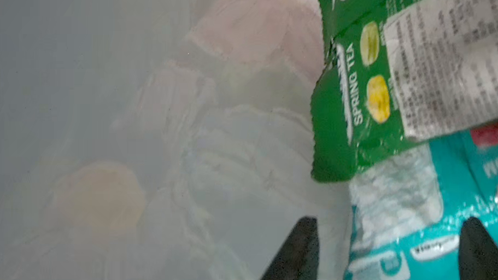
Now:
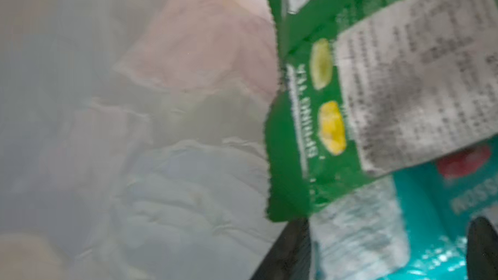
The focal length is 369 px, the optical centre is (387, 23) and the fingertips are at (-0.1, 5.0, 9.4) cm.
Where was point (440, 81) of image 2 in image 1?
[480, 59]
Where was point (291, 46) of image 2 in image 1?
[340, 29]
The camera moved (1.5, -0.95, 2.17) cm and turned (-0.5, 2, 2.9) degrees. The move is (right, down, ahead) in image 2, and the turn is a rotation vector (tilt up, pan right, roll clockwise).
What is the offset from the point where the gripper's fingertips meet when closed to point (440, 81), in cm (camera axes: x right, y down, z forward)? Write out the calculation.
Same point in image 1: (480, 59)
Lens distortion: small
With the camera's turn undone = (480, 59) rotated by (0.5, -2, -2.9) degrees = (468, 51)
Shift in y = 51 − 81 = -30 px
Pixels from centre = 51 − 23 = 28 px
Depth = (focal length × move down − pixels from centre × move ahead) ÷ shift = (369 × (-0.95) − 28 × 2.17) ÷ (-30) = (-350.55 − 60.76) ÷ (-30) = -411.31 ÷ (-30) = 13.7 cm
Right of the camera ≈ 2.0 cm
Down from the camera ≈ 2.0 cm
Offset = (right, down, depth) − fingertips = (2.0, 2.0, 13.7) − (-0.1, 5.0, 9.4) = (2.1, -3.0, 4.3) cm
Between the fingers? no
